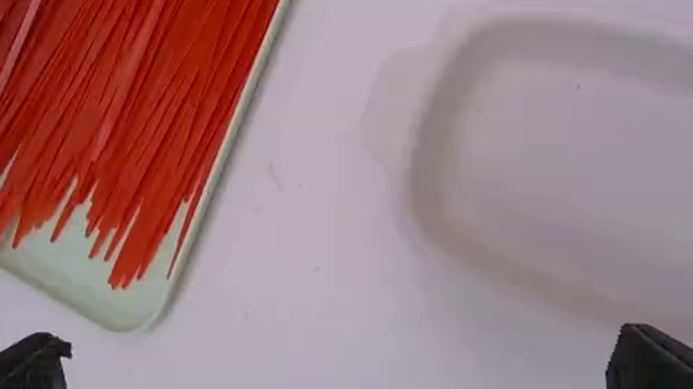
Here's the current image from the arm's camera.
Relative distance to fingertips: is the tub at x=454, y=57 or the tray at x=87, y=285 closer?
The tub

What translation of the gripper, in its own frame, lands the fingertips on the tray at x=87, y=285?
Left by 163 mm, down by 168 mm, forward by 225 mm

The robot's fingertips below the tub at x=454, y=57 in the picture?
Yes

